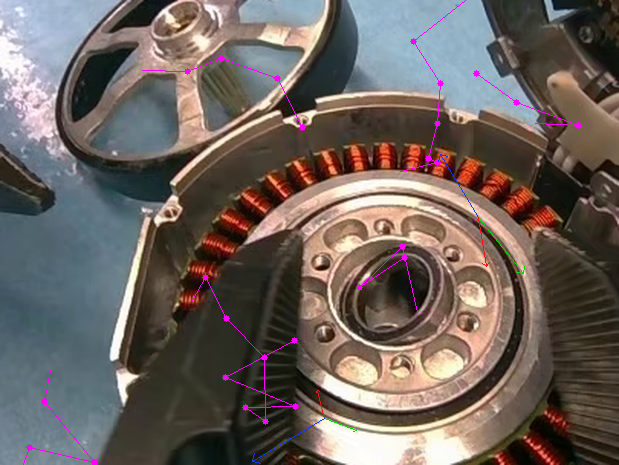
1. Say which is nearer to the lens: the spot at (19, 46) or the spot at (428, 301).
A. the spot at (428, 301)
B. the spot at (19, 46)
A
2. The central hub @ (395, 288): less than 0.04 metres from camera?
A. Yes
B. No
B
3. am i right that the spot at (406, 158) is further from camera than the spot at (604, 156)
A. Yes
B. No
A
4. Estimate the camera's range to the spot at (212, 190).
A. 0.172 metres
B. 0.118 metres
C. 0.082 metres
B
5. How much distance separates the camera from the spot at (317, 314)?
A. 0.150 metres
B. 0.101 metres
B
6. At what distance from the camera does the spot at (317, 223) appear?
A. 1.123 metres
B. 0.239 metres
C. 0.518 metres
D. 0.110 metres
D
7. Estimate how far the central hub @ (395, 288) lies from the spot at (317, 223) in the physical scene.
0.018 metres
